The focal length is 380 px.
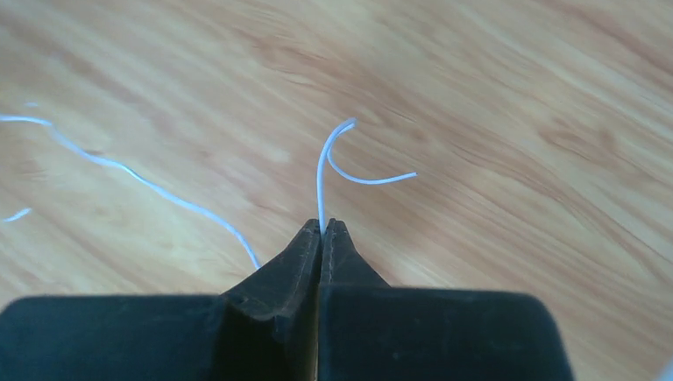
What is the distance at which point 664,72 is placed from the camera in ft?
0.918

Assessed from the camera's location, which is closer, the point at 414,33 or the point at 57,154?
the point at 414,33

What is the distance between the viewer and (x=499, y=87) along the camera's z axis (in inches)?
11.60

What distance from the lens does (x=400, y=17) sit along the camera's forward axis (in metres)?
0.299

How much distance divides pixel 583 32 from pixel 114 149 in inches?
15.87

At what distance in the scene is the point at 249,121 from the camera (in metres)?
0.321

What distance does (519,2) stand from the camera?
11.30 inches

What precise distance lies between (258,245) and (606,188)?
0.286 m

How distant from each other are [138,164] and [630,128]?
0.409 meters

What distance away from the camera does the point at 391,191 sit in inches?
12.28

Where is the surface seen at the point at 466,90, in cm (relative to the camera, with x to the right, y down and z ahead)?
(10.4, -8.0, 29.8)

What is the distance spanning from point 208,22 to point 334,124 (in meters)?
0.140

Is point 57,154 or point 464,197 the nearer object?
point 464,197

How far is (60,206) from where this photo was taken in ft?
1.145

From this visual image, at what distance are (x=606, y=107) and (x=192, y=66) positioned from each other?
338 millimetres

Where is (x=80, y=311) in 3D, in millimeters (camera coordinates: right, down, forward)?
(-23, 11, 33)

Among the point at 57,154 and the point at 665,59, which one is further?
the point at 57,154

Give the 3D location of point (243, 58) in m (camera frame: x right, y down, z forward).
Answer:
(-0.079, -0.113, 0.316)

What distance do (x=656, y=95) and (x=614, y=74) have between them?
35mm

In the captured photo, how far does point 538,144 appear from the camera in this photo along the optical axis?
0.295 metres

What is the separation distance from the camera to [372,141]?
0.310 metres
